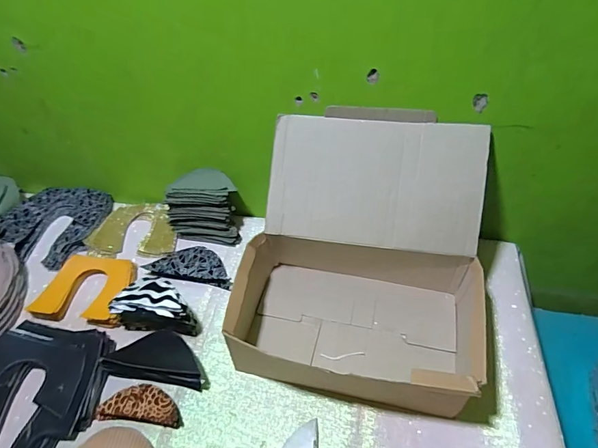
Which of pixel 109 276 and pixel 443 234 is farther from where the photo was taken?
pixel 109 276

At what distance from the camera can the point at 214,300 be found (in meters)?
0.666

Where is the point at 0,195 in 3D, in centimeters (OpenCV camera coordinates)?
(-60.4, -5.7, 77.8)

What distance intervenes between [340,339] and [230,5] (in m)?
0.503

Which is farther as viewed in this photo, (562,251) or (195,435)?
(562,251)

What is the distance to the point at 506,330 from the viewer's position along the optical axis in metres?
0.595

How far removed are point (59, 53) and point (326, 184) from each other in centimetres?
47.8

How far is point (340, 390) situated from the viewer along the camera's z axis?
54.3 centimetres

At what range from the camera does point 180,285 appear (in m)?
0.666

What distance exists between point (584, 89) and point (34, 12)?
2.557 feet

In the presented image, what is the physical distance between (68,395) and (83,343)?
7.6 centimetres

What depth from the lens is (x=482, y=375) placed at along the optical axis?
46.0 centimetres

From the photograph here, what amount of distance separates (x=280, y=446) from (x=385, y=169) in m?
0.414

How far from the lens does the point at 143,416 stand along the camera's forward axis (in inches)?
20.72

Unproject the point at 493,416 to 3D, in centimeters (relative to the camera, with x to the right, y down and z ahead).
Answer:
(25.4, 25.2, 52.3)

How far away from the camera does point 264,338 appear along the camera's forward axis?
0.612m

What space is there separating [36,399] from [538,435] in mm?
665

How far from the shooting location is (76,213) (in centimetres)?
76.7

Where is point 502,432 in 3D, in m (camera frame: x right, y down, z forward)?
(0.259, 0.266, 0.509)

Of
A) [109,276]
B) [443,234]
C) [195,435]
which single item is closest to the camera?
[195,435]

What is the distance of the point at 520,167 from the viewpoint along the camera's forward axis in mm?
613

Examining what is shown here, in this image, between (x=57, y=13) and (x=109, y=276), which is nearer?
(x=57, y=13)

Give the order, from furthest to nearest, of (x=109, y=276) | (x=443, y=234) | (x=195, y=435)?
1. (x=109, y=276)
2. (x=443, y=234)
3. (x=195, y=435)
